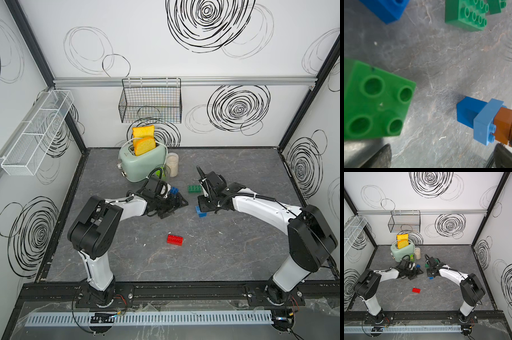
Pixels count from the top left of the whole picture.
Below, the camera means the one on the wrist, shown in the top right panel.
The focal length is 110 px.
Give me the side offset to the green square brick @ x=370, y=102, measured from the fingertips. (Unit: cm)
Around 3.2 centimetres to the left.
